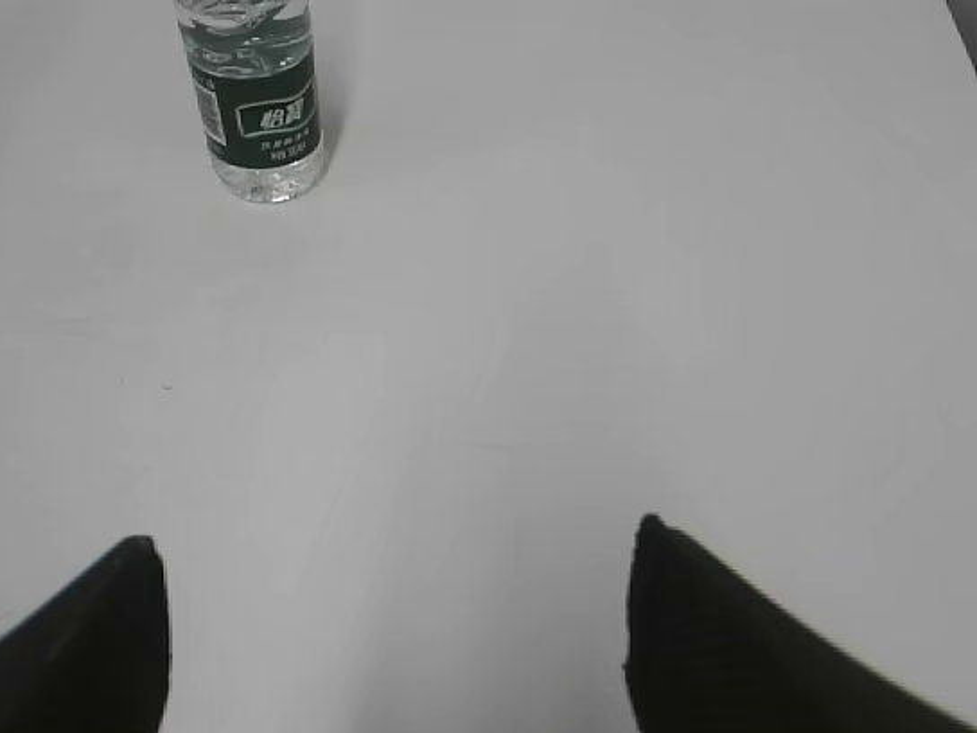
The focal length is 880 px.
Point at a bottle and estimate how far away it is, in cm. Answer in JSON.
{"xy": [248, 45], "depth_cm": 40.0}
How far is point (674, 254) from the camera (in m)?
0.456
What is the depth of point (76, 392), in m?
0.402
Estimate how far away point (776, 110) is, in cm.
52.3
